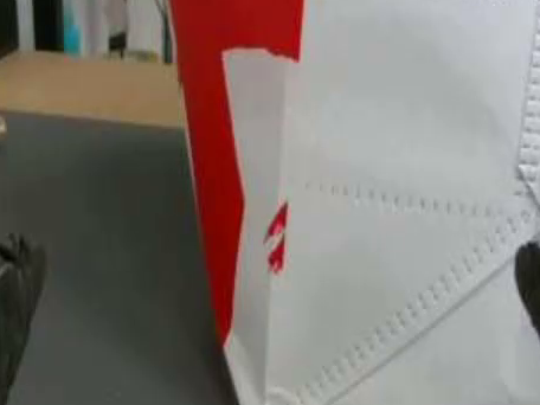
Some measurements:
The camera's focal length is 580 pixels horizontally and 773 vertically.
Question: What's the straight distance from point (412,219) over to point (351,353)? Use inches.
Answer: 1.9

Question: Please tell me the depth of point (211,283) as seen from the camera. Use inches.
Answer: 11.2

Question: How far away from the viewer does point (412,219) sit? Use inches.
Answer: 9.1

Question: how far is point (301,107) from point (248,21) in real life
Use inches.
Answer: 1.4

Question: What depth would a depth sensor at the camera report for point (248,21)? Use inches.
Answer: 9.3

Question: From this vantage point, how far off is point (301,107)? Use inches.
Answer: 9.0

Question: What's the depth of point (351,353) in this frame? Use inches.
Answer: 9.5

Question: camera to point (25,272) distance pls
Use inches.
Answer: 4.6

